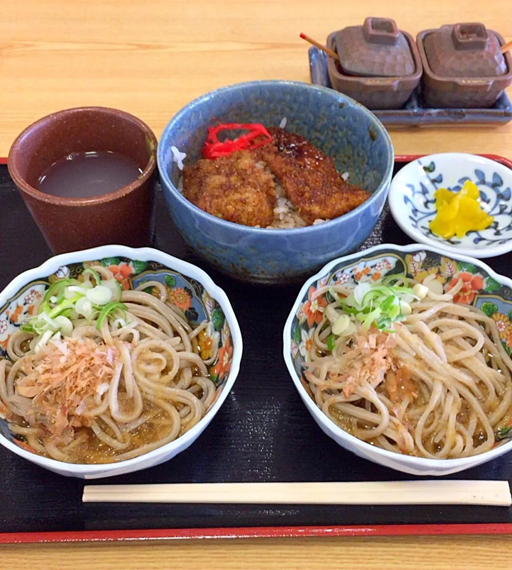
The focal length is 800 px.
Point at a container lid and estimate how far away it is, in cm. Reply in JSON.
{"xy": [374, 49], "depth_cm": 58.4}
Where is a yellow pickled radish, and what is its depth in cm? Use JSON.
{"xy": [459, 212], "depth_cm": 52.5}
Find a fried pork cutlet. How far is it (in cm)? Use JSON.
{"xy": [309, 177], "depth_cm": 49.6}
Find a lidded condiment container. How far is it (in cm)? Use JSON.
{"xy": [375, 63], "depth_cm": 58.1}
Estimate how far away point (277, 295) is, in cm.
49.4
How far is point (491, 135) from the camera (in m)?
0.600
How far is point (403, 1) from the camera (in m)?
0.721
